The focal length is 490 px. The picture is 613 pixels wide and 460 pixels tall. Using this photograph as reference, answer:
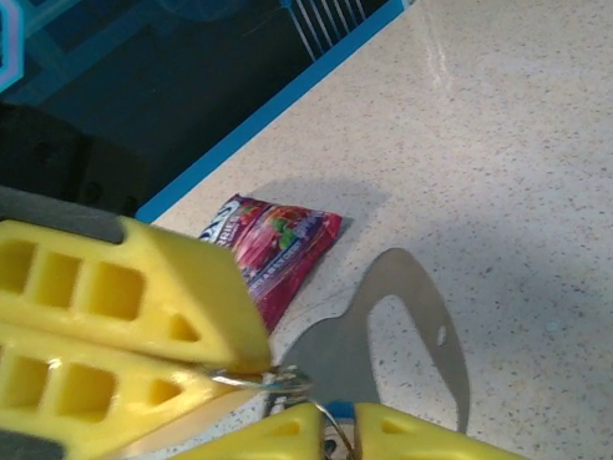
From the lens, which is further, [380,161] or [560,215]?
[380,161]

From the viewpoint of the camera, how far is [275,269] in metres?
0.421

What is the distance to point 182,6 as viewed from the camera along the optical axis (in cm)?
61.7

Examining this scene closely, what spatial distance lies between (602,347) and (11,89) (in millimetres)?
611

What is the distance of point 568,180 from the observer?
0.378 metres

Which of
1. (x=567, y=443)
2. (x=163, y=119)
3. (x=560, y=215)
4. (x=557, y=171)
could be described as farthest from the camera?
(x=163, y=119)

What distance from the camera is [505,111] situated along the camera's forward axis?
0.465 m

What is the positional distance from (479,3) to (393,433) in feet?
2.233

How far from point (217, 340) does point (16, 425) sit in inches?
1.63

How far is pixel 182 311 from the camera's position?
93 millimetres

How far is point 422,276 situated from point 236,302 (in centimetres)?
29.5

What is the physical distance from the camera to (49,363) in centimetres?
9.8

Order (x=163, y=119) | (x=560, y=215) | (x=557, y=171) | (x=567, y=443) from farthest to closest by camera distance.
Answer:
1. (x=163, y=119)
2. (x=557, y=171)
3. (x=560, y=215)
4. (x=567, y=443)

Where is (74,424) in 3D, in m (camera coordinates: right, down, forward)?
(-0.043, 0.036, 0.092)

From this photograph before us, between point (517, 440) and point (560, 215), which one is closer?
point (517, 440)

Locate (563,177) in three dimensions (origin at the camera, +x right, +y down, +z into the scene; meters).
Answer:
(0.207, -0.042, 0.381)

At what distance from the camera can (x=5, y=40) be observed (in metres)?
0.534

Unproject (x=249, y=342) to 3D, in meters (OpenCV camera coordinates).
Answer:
(-0.011, 0.022, 0.097)

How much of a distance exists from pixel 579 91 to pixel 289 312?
13.11 inches

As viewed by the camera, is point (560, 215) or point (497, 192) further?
point (497, 192)

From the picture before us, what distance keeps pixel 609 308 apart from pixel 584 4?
1.298 ft

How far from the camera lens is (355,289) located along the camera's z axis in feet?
1.312

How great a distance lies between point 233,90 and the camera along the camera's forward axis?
27.31 inches
